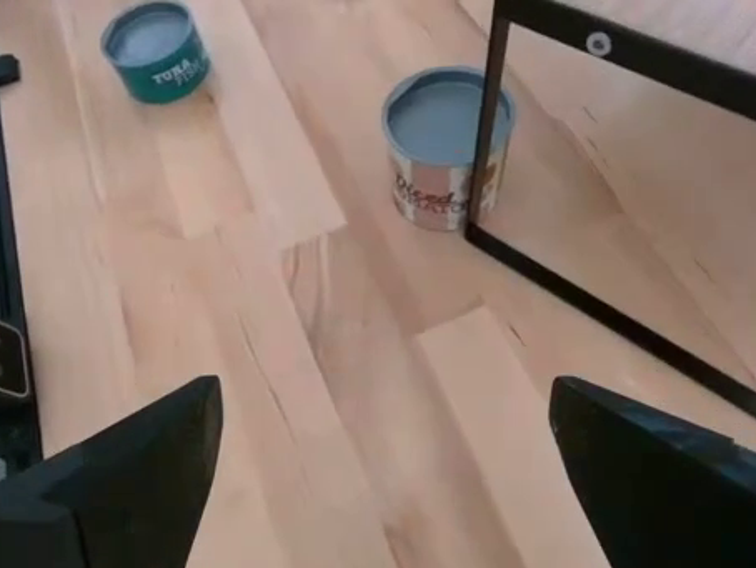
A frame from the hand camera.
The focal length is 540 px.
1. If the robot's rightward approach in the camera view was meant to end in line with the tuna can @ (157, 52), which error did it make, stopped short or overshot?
overshot
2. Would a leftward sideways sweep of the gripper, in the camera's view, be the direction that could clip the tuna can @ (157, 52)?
yes
